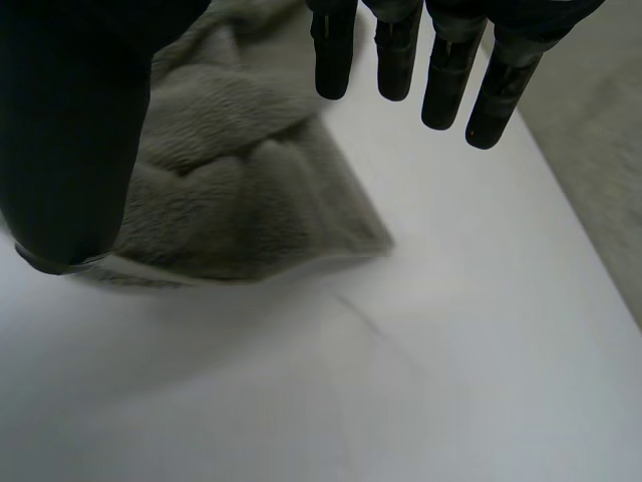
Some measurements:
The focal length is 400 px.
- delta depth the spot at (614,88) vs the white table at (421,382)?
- 300 millimeters
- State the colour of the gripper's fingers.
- Black
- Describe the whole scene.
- A crumpled grey-brown cloth with a towel-like texture lies on a smooth white surface. Black robotic fingers reach in from the top and the left of the view. A greyish floor-like area is visible past the edge of the white surface on the right.
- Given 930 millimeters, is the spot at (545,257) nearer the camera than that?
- yes
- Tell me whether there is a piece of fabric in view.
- Yes, a crumpled towel-like cloth is in view.
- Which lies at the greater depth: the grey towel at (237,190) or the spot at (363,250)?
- the spot at (363,250)
